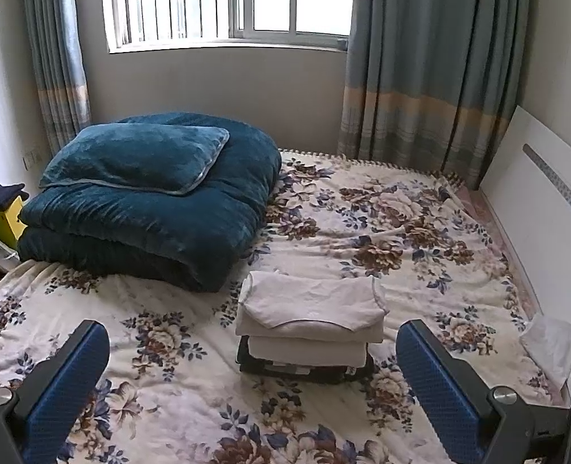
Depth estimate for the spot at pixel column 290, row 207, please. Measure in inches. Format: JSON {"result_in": 49.0}
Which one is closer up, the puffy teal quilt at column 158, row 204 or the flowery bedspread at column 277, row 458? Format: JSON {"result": "flowery bedspread"}
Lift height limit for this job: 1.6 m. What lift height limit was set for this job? 1.6 m
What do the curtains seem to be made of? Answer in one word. Fabric
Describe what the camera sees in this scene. A bed with a floral cover fills most of the view, with a thick folded teal quilt on the left and a small stack of folded clothes in the middle. Behind it are a window and long grey curtains with an orange-brown band. Two dark blue gripper fingers reach in from the lower corners.
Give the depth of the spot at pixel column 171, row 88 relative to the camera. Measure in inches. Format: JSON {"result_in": 69.7}
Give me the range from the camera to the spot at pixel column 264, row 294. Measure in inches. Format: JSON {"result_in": 28.8}
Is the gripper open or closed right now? It is open.
